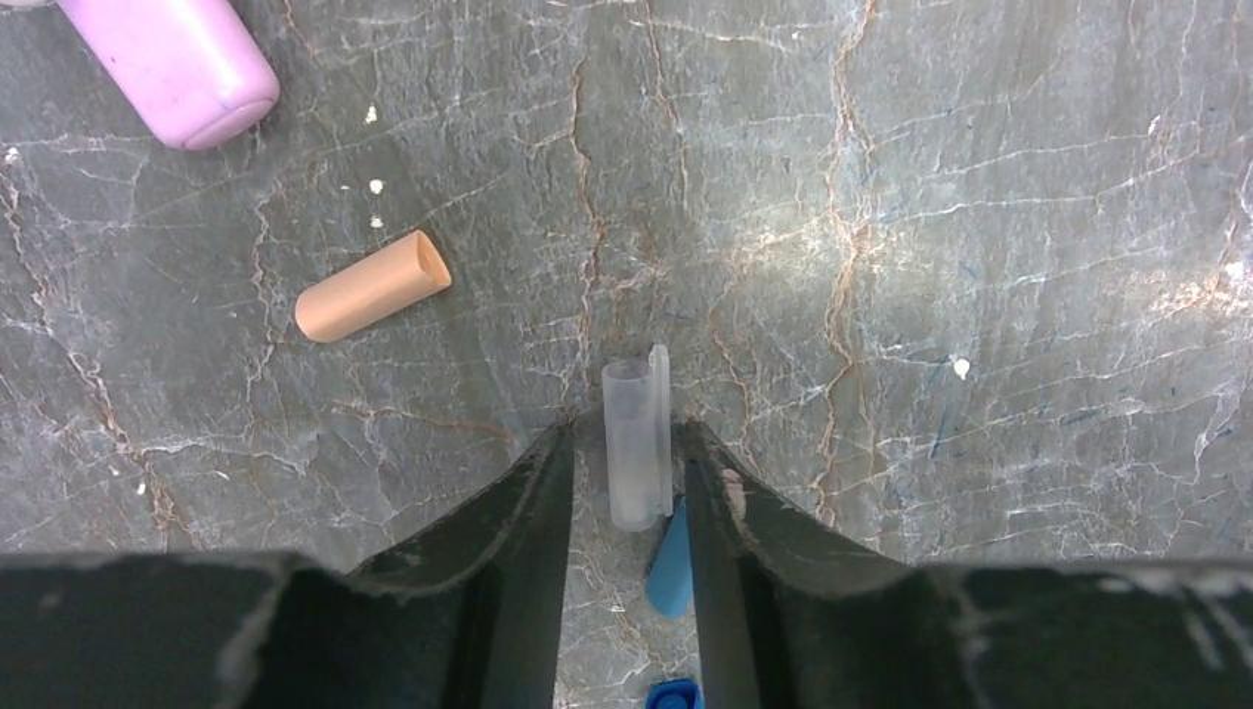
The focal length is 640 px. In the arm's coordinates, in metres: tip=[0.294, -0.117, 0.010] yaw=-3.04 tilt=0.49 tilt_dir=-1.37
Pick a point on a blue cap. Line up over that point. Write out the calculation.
Blue cap: pixel (671, 563)
Where the gripper would land: (628, 436)
Gap right in the picture ~ 0.011 m
Gap up in the picture ~ -0.033 m
Picture right, in the arm's axes = (cos(yaw), sin(yaw)) = (cos(-3.04), sin(-3.04)) = (-0.995, -0.101)
Picture up, in the arm's axes = (-sin(yaw), cos(yaw)) = (0.101, -0.995)
Move = gap right * picture right + gap up * picture up = 0.011 * (-0.995, -0.101) + (-0.033) * (0.101, -0.995) = (-0.014, 0.032) m
New position = tip + move = (0.294, -0.117) + (-0.014, 0.032) = (0.280, -0.085) m
Distance to move = sqrt((-0.014)**2 + 0.032**2) = 0.035 m
Lined up already (within 0.02 m)? 0.035 >= 0.02, so no
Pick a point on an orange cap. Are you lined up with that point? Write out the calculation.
Orange cap: pixel (371, 285)
Where the gripper would land: (628, 436)
Gap right in the picture ~ -0.051 m
Gap up in the picture ~ 0.038 m
Picture right, in the arm's axes = (cos(yaw), sin(yaw)) = (cos(-3.04), sin(-3.04)) = (-0.995, -0.101)
Picture up, in the arm's axes = (-sin(yaw), cos(yaw)) = (0.101, -0.995)
Move = gap right * picture right + gap up * picture up = -0.051 * (-0.995, -0.101) + 0.038 * (0.101, -0.995) = (0.055, -0.033) m
New position = tip + move = (0.294, -0.117) + (0.055, -0.033) = (0.349, -0.150) m
Distance to move = sqrt(0.055**2 + (-0.033)**2) = 0.064 m
Lined up (within 0.02 m)? 0.064 >= 0.02, so no
